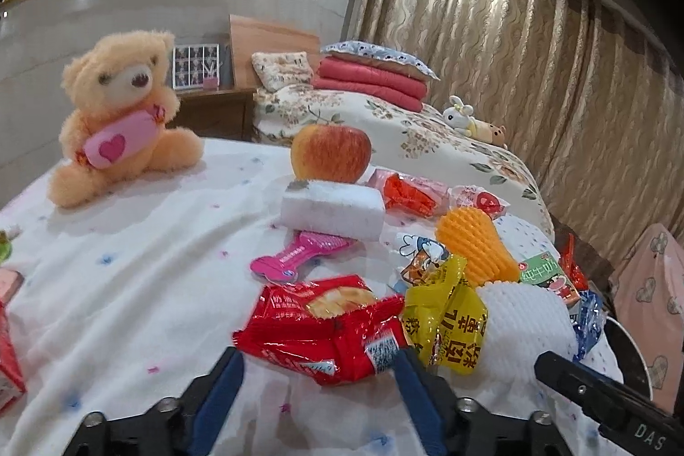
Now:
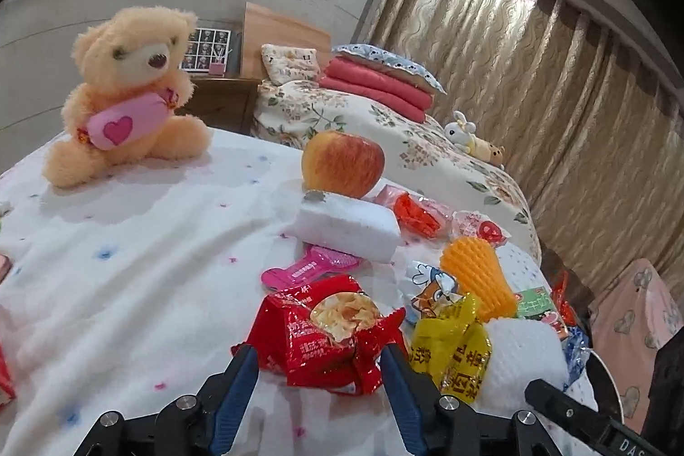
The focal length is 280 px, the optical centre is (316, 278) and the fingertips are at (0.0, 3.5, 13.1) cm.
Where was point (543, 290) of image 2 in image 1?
[549, 255]
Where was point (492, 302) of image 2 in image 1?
[491, 269]
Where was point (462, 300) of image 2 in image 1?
[445, 260]
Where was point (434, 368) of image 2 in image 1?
[424, 337]
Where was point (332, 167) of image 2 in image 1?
[318, 157]
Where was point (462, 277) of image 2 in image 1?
[457, 248]
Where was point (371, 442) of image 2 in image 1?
[365, 421]
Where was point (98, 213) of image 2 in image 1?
[100, 225]
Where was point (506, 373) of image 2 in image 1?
[508, 341]
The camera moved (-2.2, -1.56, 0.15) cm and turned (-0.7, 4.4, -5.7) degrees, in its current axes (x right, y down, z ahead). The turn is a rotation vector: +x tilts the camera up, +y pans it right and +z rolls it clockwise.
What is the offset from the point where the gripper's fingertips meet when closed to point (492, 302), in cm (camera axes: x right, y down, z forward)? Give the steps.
In image 1: (491, 269)
Lens distortion: too large to triangulate
Depth ≈ 19.5 cm
Right of the camera ≈ 14.3 cm
Down from the camera ≈ 2.0 cm
From the fingertips = (right, down, depth) - fingertips = (14.3, 2.0, 19.5) - (0.0, 3.5, 13.1) = (14.3, -1.5, 6.4) cm
Between the fingers? no
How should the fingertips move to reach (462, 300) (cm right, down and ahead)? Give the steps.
In image 1: (445, 260)
Lens distortion: too large to triangulate
Depth ≈ 13.9 cm
Right of the camera ≈ 8.0 cm
Down from the camera ≈ 1.2 cm
From the fingertips = (right, down, depth) - fingertips = (8.0, 1.2, 13.9) - (0.0, 3.5, 13.1) = (8.0, -2.3, 0.8) cm
Between the fingers? no
